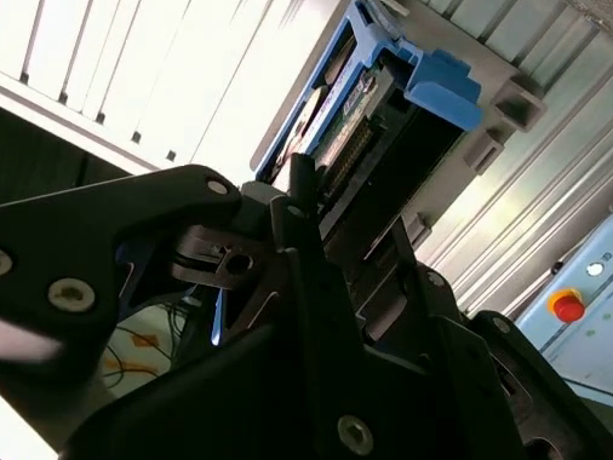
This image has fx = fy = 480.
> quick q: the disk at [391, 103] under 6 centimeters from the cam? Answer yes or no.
No
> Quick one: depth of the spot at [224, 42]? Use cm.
Close to 44.4 centimeters.
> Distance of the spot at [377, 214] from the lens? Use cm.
14.2 centimeters.
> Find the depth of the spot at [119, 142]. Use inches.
19.7 inches, roughly.
